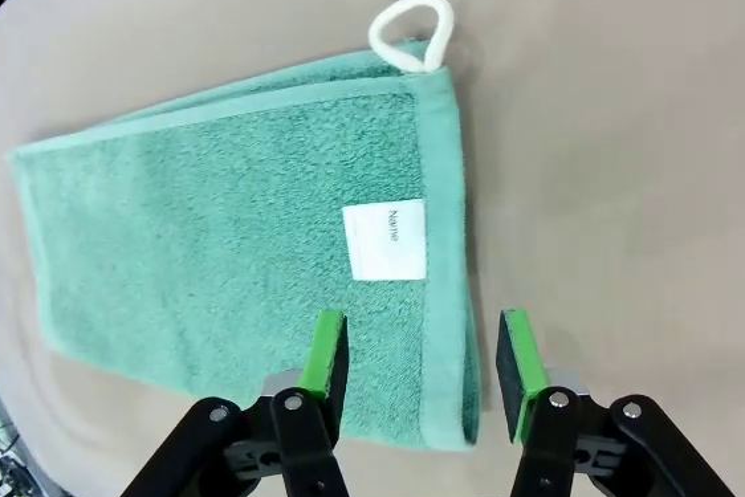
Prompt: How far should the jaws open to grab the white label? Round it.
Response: 3 cm

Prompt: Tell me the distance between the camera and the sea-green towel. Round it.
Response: 24 cm

